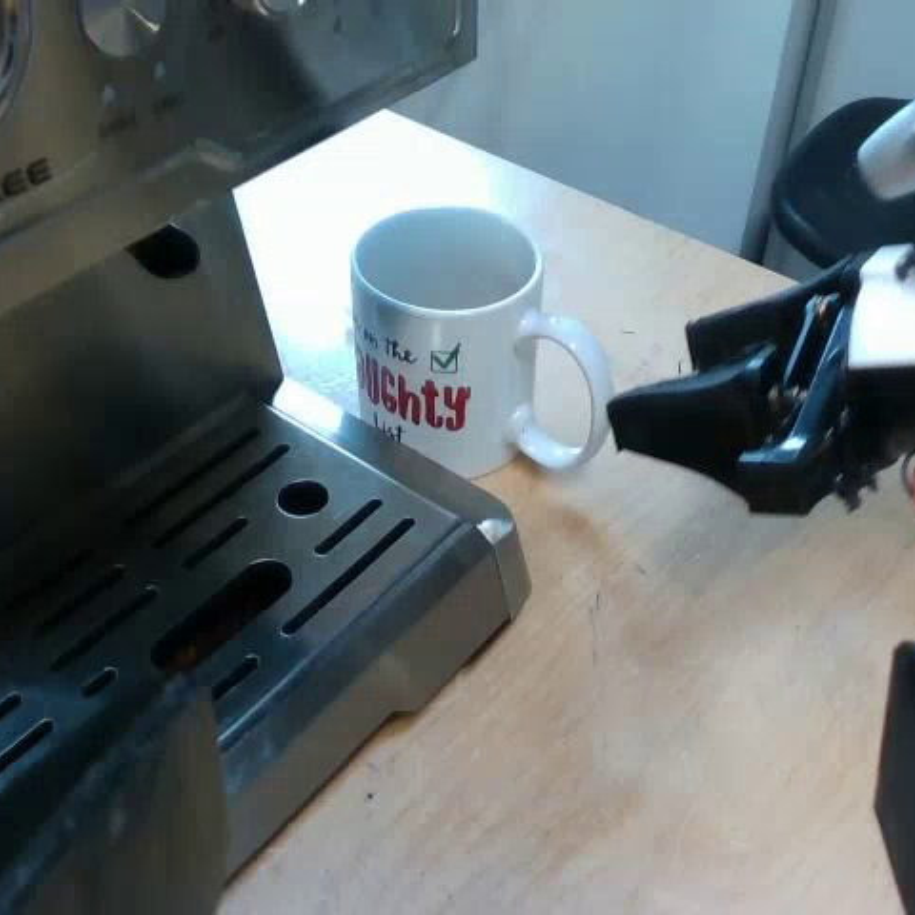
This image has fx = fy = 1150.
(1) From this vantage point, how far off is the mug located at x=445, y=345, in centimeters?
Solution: 46.2
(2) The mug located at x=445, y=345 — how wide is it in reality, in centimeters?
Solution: 10.1
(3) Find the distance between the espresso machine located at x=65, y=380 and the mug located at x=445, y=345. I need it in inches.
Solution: 5.7
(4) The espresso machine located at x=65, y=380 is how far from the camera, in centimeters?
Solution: 38.5
